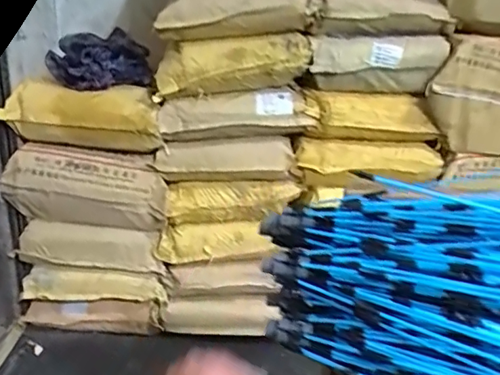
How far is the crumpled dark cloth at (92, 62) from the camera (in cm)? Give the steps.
Edge pixels: (44, 60), (149, 53)
Real size ≈ 30.3 cm
Apparent size = √((149 - 44)² + (60 - 53)²) = 105 px
Focal length ≈ 510 px
Distance = focal length × real size / apparent size = 510 × 30.3 / 105 = 147.2 cm
